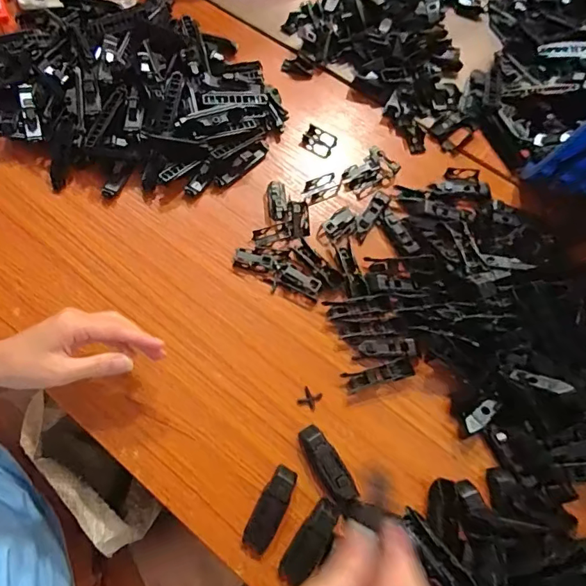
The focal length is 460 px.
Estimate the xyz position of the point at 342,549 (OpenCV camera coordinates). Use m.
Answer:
(0.026, 0.155, 0.302)

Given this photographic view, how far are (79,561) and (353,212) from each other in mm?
473

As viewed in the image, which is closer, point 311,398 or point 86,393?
point 86,393

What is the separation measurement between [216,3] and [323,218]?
1.180 feet

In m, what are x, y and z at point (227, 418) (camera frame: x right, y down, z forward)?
(-0.064, 0.114, 0.426)

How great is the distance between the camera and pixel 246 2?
0.623 meters

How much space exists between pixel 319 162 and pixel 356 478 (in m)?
0.335

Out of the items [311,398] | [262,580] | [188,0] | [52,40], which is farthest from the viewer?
[188,0]

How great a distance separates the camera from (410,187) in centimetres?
55.0

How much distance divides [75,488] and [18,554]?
0.229 ft

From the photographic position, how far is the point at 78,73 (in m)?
0.461

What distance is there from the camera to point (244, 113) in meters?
0.511

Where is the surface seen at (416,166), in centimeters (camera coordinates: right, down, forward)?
(13.7, -15.1, 56.6)

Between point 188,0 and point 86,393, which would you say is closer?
point 86,393

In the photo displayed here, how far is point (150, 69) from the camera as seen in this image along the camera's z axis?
0.476 meters

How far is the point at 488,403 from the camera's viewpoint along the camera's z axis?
0.464m

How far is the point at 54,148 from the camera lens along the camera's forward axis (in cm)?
47.2

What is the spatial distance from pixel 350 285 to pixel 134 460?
26.6 centimetres

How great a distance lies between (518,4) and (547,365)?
515mm

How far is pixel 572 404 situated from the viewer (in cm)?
46.4

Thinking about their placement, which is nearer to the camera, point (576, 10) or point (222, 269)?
point (222, 269)

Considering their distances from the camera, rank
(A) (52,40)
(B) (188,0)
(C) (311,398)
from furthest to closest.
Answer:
(B) (188,0) > (A) (52,40) > (C) (311,398)

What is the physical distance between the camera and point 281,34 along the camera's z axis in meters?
0.600
